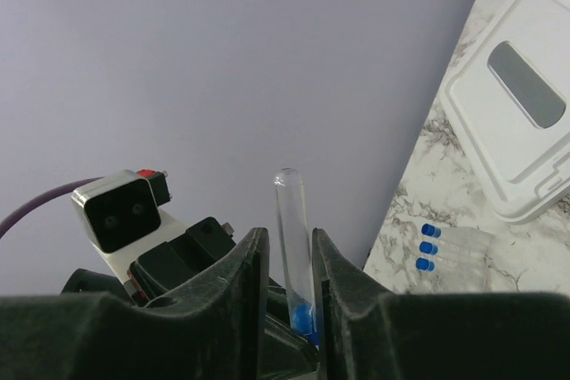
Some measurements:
Wiping the photo from its left edge toward its right edge, which gets reached sooner, the small blue cap seen at <429, 229> or the white lid seen at <560, 41>? Answer: the small blue cap
Pulling a blind down over this picture from the top, which disappears first: the white lid seen at <560, 41> or the small blue cap seen at <429, 229>? Answer: the white lid
Were the photo printed and hung upside down on a wall, which of the white lid seen at <560, 41> or the small blue cap seen at <429, 229> would be seen nearer the floor? Answer: the white lid
When laying out callouts, which side of the white lid seen at <560, 41>, right or left, is farther from the gripper? Answer: right
